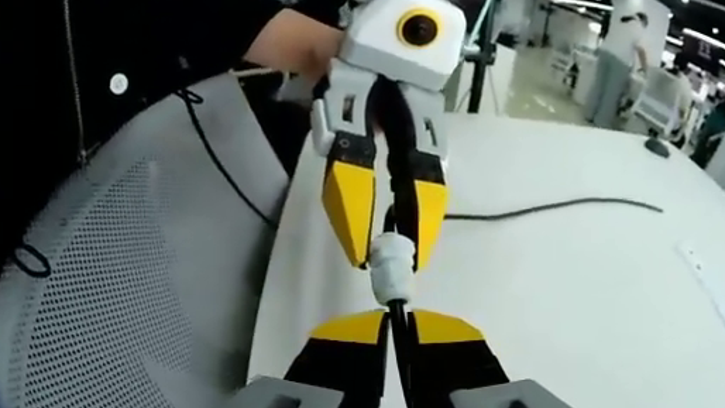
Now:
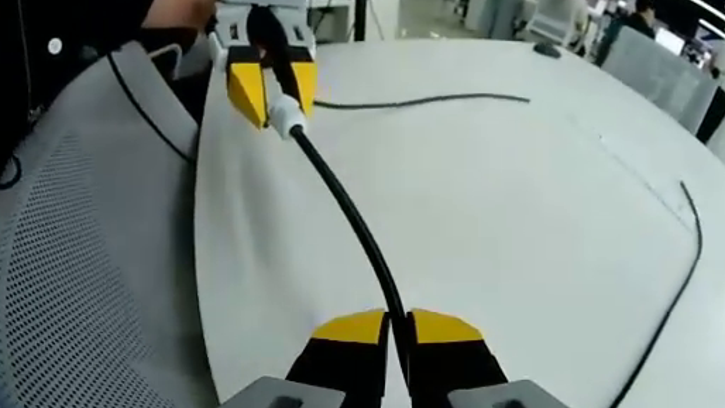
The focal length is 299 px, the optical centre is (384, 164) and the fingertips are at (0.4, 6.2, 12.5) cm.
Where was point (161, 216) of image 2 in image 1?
[230, 272]
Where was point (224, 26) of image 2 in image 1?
[338, 95]
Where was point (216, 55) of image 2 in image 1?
[318, 132]
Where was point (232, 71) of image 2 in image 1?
[333, 172]
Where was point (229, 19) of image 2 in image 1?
[345, 86]
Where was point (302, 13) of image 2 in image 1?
[438, 101]
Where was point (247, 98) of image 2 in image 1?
[346, 219]
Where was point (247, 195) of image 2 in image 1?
[324, 288]
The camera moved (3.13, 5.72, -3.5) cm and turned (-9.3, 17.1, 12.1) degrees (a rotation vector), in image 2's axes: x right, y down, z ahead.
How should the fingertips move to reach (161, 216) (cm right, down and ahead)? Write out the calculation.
Match in image 1: (230, 272)
Lens distortion: too large to triangulate
Depth by eye ≈ 22.2 cm
Right of the camera ≈ -21.1 cm
Down from the camera ≈ 4.9 cm
Offset = (right, down, depth) − fingertips = (-21.1, 4.9, 22.2) − (0.4, 6.2, 12.5) = (-21.5, -1.3, 9.7) cm
Between the fingers? no
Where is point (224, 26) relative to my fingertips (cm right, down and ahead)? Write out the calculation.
Match in image 1: (338, 95)
Lens distortion: too large to triangulate
Depth by eye ≈ 19.4 cm
Right of the camera ≈ -12.6 cm
Down from the camera ≈ -11.0 cm
Offset = (right, down, depth) − fingertips = (-12.6, -11.0, 19.4) − (0.4, 6.2, 12.5) = (-13.0, -17.2, 6.9) cm
Between the fingers? no
